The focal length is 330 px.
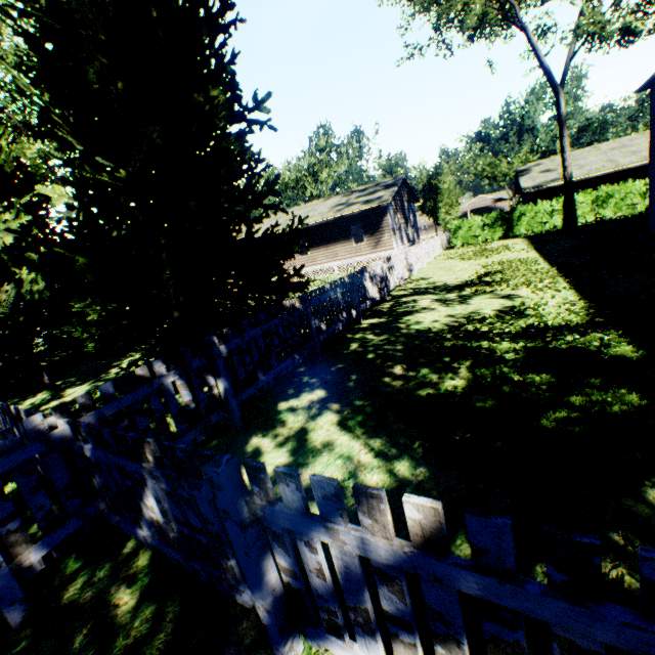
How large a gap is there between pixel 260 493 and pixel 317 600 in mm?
642

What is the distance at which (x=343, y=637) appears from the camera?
1.67 metres

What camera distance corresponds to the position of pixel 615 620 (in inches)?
34.8

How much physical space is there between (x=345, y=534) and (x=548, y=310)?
22.8ft

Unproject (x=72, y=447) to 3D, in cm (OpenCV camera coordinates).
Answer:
(-238, 112, 305)

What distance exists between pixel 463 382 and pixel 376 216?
21818mm

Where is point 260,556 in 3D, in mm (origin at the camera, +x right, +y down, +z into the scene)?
(-363, 1237, 1771)

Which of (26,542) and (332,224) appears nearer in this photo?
(26,542)

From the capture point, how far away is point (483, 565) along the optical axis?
1076 mm

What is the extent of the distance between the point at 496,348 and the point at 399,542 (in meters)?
5.03

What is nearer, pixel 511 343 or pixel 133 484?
pixel 133 484

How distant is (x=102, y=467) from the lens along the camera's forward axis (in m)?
2.87

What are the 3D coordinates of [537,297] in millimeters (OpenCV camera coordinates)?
(5090, -731, 7926)

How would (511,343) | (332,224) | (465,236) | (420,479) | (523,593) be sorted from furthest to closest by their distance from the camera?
(332,224)
(465,236)
(511,343)
(420,479)
(523,593)

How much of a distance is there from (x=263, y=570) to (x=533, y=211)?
2576 centimetres

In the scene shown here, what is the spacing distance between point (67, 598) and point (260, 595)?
7.06 ft

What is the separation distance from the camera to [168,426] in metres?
3.92

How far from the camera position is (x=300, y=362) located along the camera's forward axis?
7188 mm

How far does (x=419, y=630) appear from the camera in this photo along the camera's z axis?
195cm

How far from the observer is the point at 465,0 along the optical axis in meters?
19.4

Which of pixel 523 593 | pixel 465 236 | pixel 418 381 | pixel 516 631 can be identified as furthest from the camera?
pixel 465 236

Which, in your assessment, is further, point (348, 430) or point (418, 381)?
point (418, 381)

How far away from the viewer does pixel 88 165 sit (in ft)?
16.8
